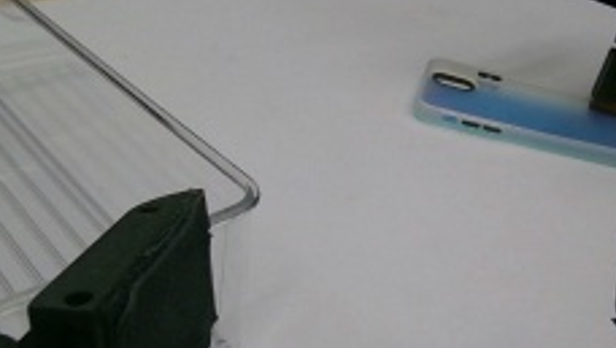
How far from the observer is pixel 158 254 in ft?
0.27

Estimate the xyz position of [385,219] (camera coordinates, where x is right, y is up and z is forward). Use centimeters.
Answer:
(3.7, -2.2, 27.3)

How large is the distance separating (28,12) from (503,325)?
0.729 ft

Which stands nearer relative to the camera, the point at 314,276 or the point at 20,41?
the point at 314,276

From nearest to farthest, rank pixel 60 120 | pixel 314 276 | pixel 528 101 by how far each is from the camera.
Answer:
pixel 314 276, pixel 60 120, pixel 528 101

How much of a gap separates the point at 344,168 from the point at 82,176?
0.12m

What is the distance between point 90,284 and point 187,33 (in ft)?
1.23

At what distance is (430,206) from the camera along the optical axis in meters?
0.28

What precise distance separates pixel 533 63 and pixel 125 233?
422mm

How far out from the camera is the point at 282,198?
0.919 ft

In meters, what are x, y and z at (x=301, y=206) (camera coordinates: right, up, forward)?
(-0.002, -0.016, 0.276)

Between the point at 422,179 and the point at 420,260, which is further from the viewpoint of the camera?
the point at 422,179

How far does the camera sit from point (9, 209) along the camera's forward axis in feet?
0.85

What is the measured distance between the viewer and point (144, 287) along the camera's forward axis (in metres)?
0.08

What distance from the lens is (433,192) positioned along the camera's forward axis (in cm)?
29.4

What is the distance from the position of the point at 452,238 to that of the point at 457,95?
0.14m

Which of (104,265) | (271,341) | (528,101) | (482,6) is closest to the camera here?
(104,265)

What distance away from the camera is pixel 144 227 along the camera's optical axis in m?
0.09

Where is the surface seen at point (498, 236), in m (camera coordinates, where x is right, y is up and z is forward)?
(0.091, -0.029, 0.269)

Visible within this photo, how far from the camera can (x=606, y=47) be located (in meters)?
0.50

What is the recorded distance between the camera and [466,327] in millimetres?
220

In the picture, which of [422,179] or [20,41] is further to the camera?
[20,41]

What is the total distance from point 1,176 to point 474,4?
0.43 m
